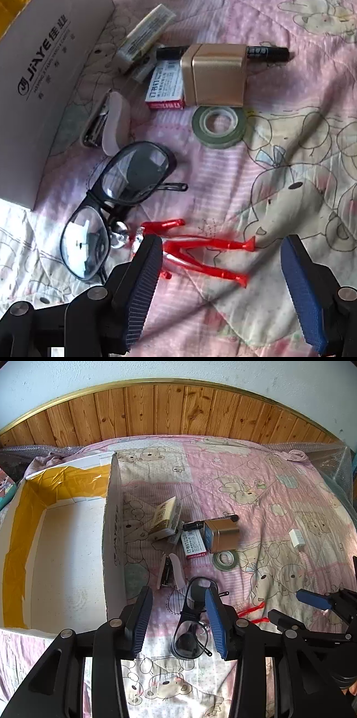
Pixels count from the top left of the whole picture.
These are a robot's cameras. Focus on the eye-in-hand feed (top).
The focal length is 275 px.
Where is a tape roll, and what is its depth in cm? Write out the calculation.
Location: (219, 123)
Edge pixels: (192, 126), (245, 128)
Size in pixels = √((245 − 192)² + (128 − 126)²) = 53 px
Actual size ≈ 4.7 cm
Depth = focal length × actual size / size in pixels = 275 × 4.7 / 53 = 24.4 cm
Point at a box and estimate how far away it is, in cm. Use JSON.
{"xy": [42, 61], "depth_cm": 22.7}
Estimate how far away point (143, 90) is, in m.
0.275
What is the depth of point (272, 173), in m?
0.229
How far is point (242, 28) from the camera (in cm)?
29.2
